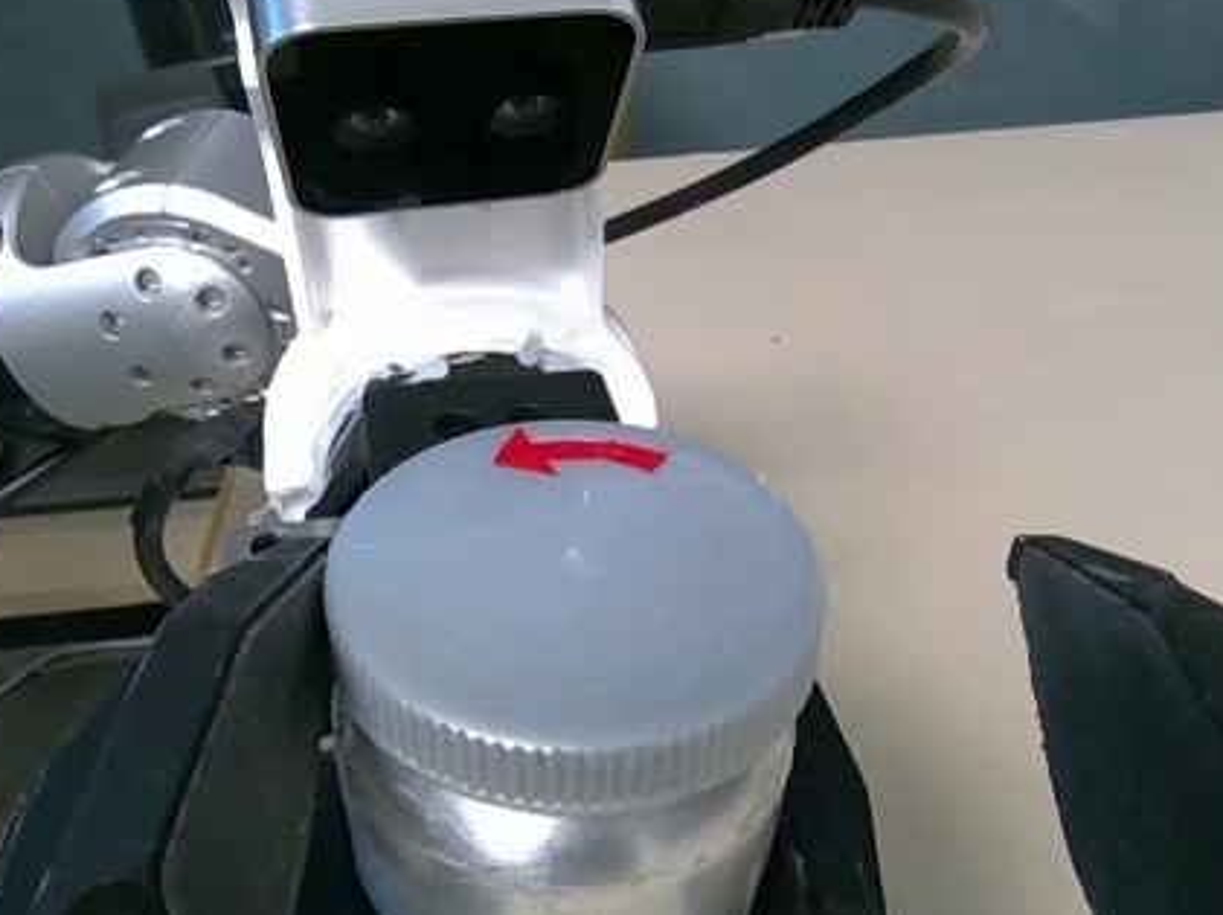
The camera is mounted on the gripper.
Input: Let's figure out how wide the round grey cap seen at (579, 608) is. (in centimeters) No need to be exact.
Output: Just about 5 cm.
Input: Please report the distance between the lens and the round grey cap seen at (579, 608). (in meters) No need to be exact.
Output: The camera is 0.11 m from the round grey cap seen at (579, 608).
